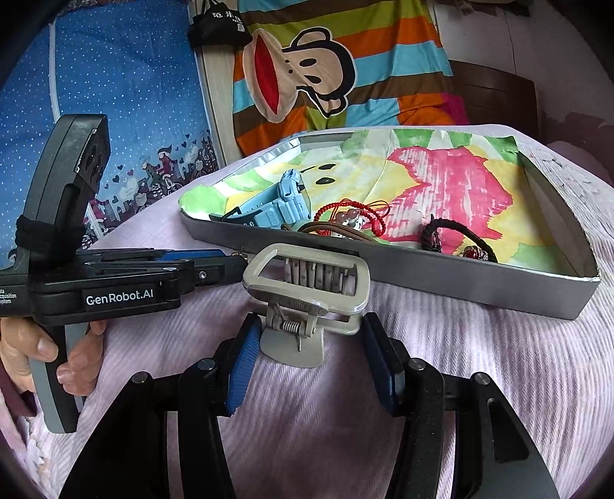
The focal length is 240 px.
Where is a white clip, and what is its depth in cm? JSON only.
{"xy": [322, 295], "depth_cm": 9.6}
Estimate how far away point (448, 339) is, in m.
0.094
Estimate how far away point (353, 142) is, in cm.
30.8
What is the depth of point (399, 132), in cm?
27.2
